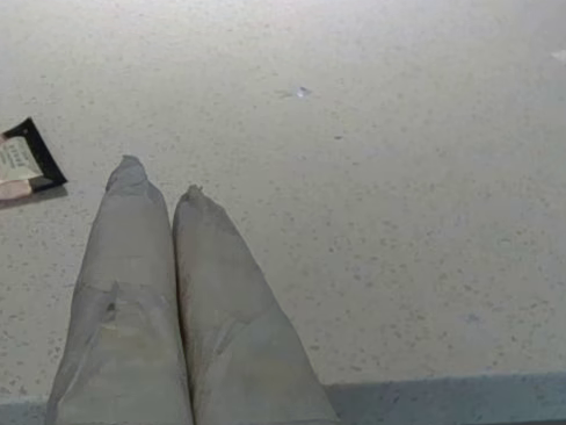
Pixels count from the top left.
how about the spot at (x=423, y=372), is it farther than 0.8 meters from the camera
No.

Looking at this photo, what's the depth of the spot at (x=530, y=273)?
Roughly 0.473 meters from the viewpoint.

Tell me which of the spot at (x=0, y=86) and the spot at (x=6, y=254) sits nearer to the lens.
The spot at (x=6, y=254), by the look of it.

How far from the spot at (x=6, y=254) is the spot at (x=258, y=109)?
Estimated: 0.247 meters.

